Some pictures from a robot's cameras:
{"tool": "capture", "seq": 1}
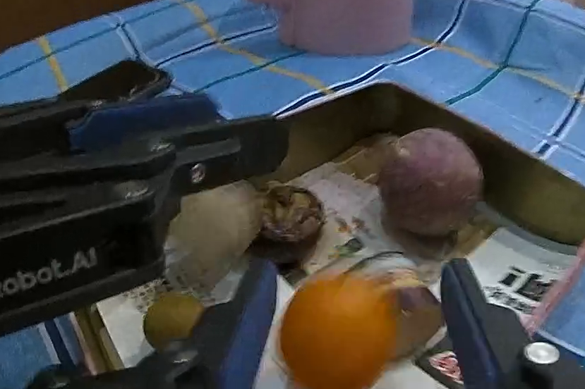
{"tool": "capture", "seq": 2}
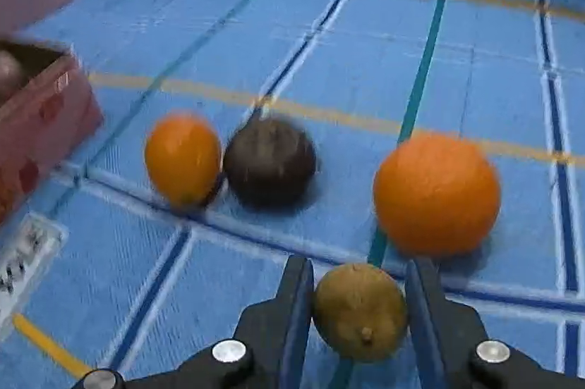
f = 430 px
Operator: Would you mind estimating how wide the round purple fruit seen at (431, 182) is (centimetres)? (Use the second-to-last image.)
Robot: about 4.8 centimetres
